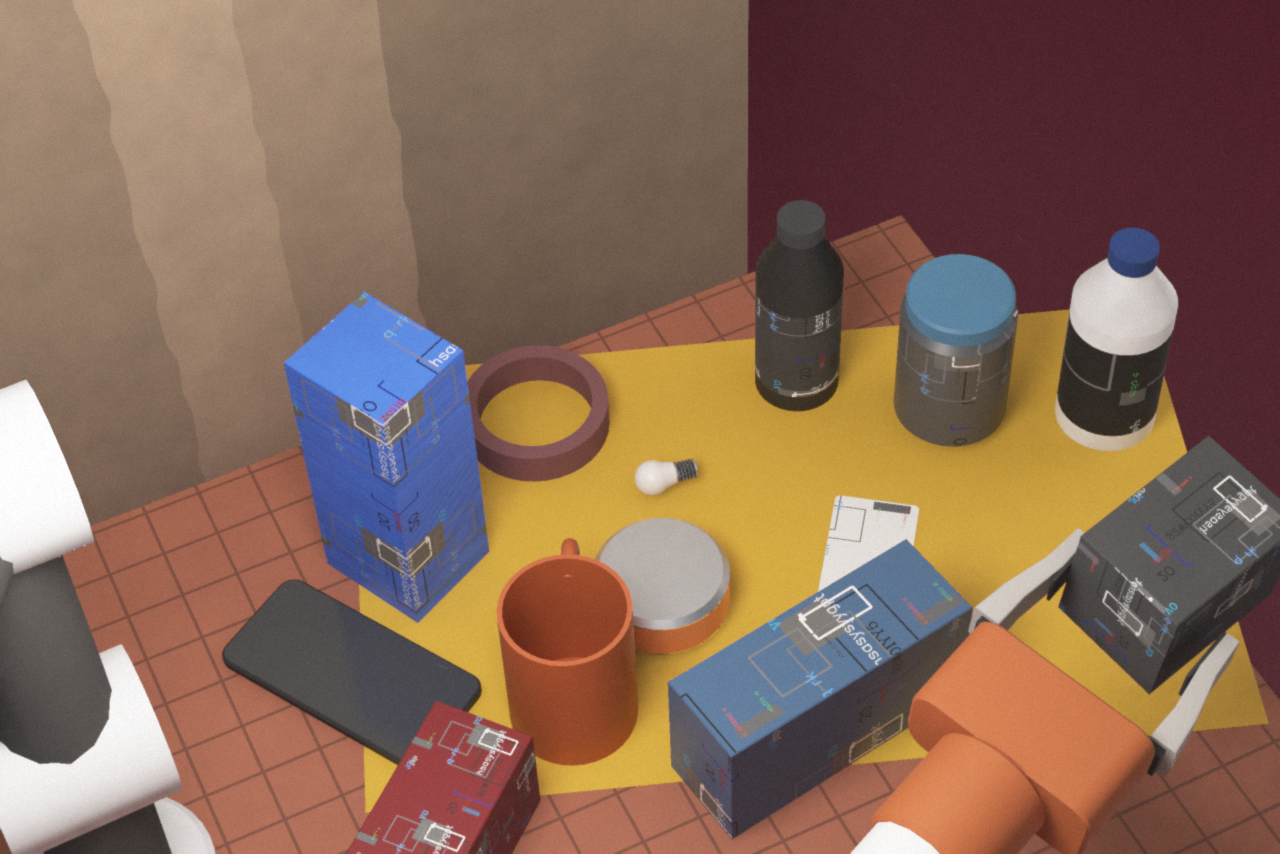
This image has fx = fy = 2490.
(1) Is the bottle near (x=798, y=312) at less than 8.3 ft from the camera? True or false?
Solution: True
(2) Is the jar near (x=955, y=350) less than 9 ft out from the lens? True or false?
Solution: True
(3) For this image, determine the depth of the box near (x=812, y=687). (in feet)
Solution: About 4.6 ft
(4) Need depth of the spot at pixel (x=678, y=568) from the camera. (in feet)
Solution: About 5.0 ft
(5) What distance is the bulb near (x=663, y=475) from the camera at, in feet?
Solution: About 5.2 ft
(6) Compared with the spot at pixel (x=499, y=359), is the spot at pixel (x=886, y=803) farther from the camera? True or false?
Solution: False
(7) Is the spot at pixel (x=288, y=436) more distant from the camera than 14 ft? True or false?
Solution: False
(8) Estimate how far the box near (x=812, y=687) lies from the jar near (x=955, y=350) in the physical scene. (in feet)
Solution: About 0.9 ft
